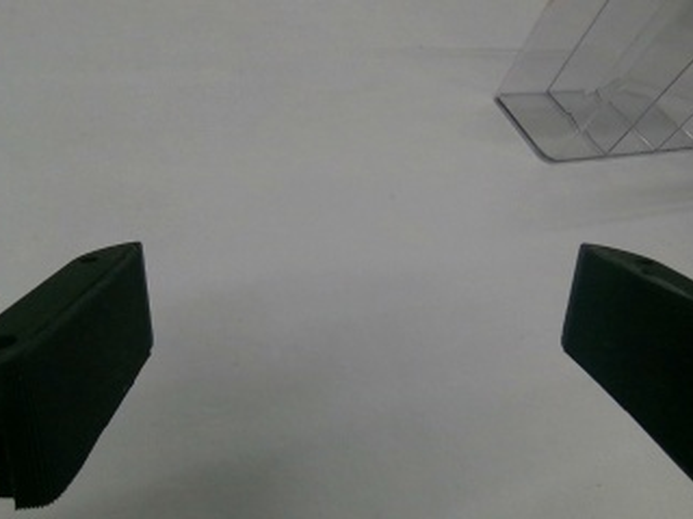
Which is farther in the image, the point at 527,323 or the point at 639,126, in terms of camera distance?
the point at 639,126

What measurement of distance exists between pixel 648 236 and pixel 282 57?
0.695ft

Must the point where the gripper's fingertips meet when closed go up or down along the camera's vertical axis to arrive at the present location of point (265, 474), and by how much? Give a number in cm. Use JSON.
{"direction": "down", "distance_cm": 5.5}

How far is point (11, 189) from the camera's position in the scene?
16.3 cm

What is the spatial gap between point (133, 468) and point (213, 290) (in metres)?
0.060

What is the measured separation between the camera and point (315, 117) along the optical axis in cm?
23.0

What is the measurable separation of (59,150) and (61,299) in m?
0.142

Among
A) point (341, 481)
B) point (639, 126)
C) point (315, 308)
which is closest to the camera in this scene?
point (341, 481)

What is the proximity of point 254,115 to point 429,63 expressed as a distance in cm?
12.7

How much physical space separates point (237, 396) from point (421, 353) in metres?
0.066

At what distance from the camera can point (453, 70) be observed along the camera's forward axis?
0.290m

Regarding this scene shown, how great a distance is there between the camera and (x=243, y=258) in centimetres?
17.2

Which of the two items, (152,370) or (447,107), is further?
(447,107)

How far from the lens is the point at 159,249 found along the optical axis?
0.165 m

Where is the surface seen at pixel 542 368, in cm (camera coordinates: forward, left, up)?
(17.8, -7.3, -4.1)

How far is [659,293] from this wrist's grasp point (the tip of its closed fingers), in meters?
0.057

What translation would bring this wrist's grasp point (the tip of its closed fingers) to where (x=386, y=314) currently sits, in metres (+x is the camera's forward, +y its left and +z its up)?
(0.061, -0.009, -0.014)

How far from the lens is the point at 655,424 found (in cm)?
8.3

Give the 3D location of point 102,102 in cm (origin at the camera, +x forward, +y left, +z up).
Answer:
(20.0, 10.7, 6.9)

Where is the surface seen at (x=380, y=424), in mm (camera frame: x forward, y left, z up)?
(149, -11, -53)

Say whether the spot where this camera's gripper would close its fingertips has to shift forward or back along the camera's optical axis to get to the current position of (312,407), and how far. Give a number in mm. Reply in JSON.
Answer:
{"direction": "forward", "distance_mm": 34}

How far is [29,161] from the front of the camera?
6.78 inches

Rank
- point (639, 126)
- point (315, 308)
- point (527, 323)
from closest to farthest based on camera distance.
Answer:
point (315, 308) → point (527, 323) → point (639, 126)

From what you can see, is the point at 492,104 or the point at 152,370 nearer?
the point at 152,370

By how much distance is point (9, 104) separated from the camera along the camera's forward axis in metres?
0.186

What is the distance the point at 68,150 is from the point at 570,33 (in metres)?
0.238

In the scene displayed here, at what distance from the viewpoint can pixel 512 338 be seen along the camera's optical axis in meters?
0.183
